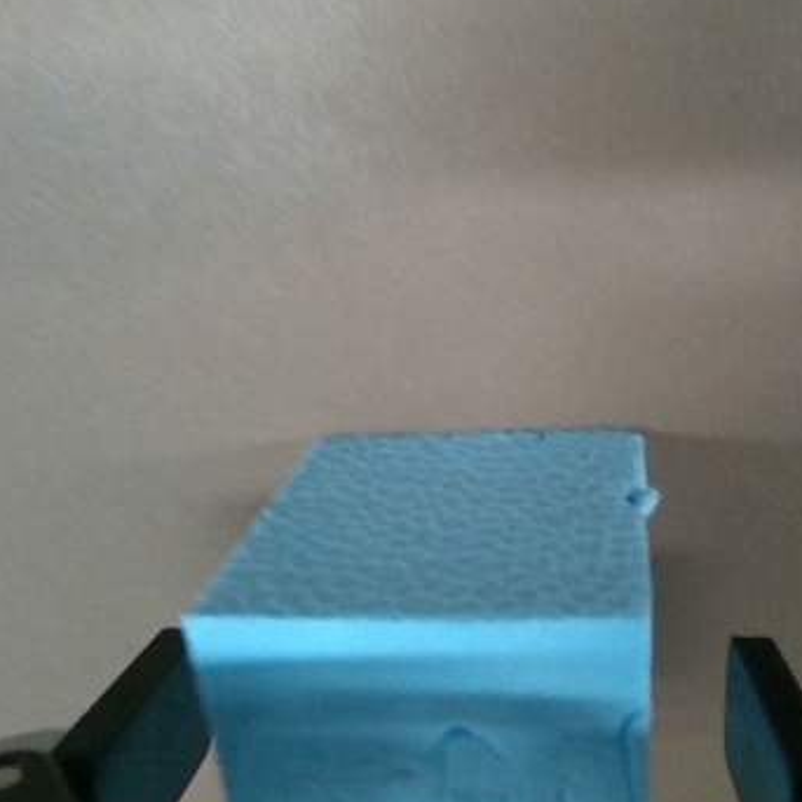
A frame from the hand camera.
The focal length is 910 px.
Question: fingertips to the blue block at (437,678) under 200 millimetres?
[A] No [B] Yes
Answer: B

